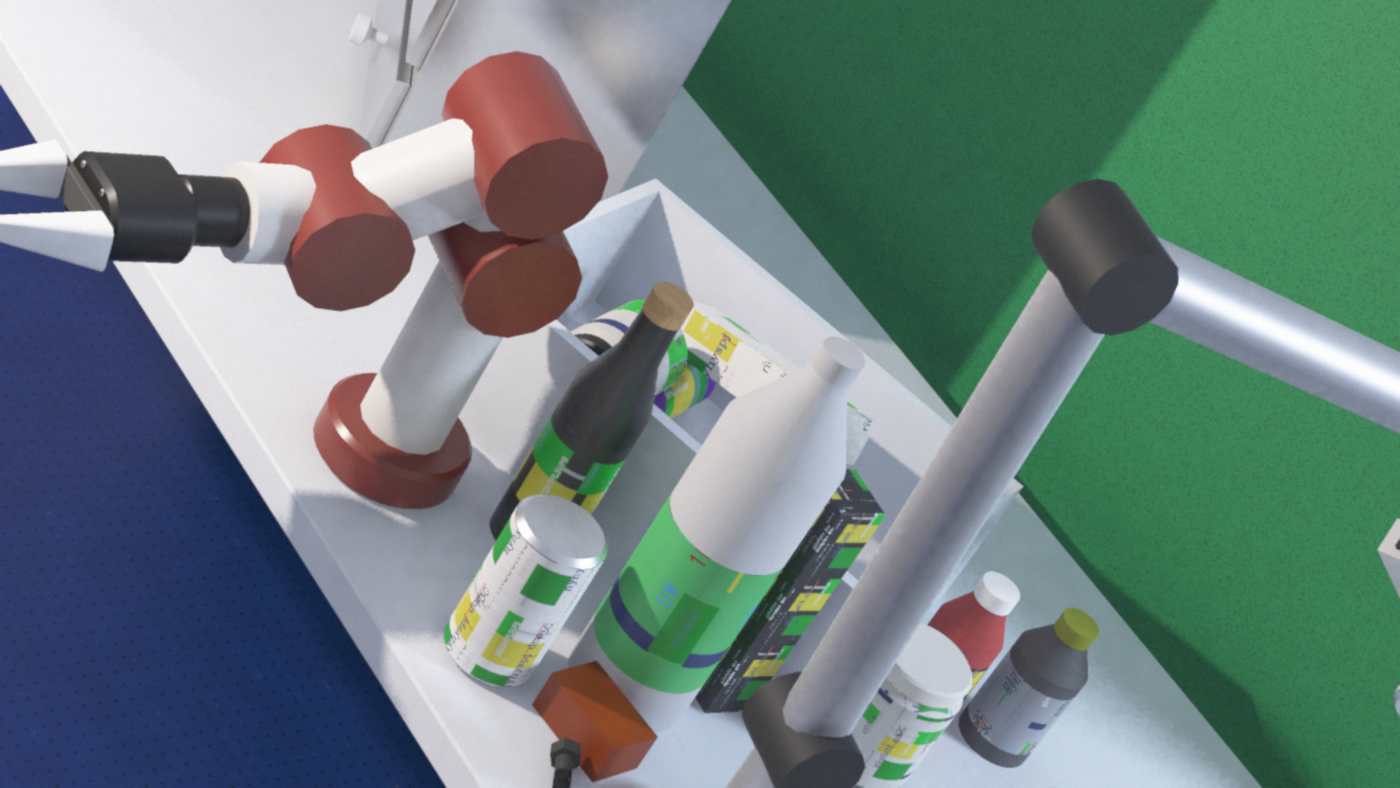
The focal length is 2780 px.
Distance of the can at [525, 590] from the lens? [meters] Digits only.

1.78

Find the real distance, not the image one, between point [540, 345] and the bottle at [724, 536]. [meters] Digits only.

0.27

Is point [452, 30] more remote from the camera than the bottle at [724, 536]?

Yes.

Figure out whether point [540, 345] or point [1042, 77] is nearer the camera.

point [540, 345]

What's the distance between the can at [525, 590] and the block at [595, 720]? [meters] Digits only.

0.10

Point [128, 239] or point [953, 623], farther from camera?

point [953, 623]

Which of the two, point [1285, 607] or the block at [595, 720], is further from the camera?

point [1285, 607]

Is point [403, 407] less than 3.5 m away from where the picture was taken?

Yes.

